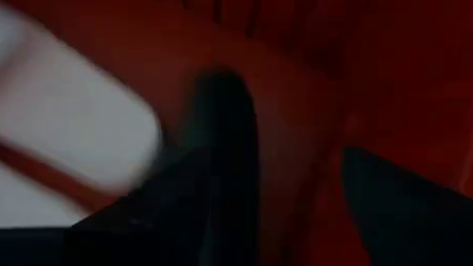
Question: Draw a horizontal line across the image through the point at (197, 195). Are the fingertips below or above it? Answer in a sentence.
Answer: In the image, the fingertips are above the point at (197, 195).

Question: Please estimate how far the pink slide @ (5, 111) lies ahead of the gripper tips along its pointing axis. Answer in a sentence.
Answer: To be level with the pink slide @ (5, 111), the gripper must still advance 13.4 cm.

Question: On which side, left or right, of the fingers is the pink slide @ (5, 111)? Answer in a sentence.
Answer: With respect to the fingers, the pink slide @ (5, 111) is located on the left.

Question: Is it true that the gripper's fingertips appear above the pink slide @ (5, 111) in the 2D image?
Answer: No.

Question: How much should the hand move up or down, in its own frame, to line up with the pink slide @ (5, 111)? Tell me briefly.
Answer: Shift 3.5 cm down.

